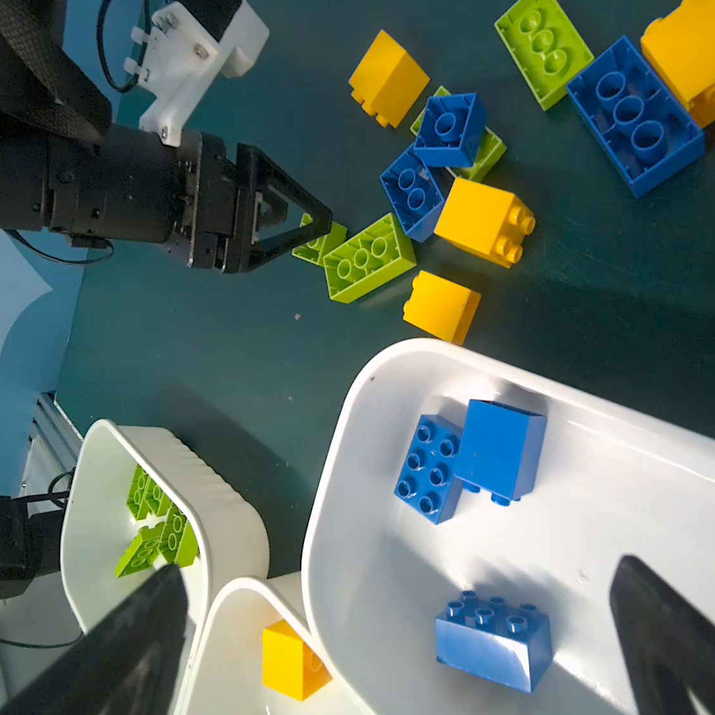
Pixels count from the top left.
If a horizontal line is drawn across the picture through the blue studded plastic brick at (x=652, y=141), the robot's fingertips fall below it.
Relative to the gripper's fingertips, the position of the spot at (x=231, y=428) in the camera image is higher.
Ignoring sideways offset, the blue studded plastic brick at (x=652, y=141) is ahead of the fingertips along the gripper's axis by 16 centimetres.
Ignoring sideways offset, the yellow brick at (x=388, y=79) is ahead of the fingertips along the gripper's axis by 27 centimetres.
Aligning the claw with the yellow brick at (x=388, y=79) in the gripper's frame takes 0 centimetres to the right and 10 centimetres up.
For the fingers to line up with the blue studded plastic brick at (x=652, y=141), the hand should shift 13 centimetres to the right.
